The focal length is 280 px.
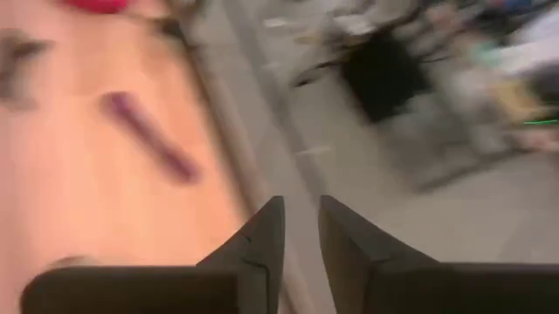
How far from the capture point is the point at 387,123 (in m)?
2.537

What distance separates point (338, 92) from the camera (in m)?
2.367

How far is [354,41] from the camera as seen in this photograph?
7.684 ft

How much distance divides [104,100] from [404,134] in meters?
2.654

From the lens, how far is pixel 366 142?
2.256 meters

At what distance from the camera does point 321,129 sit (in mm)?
2044

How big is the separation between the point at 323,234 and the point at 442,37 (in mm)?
2767

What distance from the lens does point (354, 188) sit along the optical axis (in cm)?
193.6

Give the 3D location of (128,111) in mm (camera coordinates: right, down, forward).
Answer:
(-208, -68, 396)

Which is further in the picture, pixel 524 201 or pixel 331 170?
pixel 524 201

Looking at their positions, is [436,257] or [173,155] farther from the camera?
[436,257]

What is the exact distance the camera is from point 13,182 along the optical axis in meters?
0.293

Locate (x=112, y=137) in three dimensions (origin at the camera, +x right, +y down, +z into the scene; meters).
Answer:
(-0.215, -0.029, 0.368)

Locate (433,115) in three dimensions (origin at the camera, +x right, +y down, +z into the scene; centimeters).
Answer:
(151.9, -42.4, 273.1)

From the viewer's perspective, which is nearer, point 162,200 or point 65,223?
point 65,223

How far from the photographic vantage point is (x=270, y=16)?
2362 millimetres

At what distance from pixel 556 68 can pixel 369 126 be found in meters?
1.457

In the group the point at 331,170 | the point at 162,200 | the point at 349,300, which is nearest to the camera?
the point at 349,300

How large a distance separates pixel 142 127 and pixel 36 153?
0.399 ft

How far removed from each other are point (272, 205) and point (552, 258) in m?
4.281

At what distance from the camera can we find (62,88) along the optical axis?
0.361 meters

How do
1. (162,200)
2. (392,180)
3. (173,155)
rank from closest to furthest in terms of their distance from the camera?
(162,200)
(173,155)
(392,180)

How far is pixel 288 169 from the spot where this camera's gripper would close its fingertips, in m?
1.615

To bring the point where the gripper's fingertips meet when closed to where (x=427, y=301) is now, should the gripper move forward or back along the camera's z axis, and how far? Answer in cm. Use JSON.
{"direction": "back", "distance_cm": 6.4}

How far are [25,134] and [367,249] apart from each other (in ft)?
1.312

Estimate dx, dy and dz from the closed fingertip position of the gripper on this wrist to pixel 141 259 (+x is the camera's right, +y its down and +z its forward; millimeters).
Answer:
(-167, 97, 215)

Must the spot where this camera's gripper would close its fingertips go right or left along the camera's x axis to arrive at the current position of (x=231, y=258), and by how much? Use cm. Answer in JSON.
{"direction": "left", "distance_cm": 2.0}
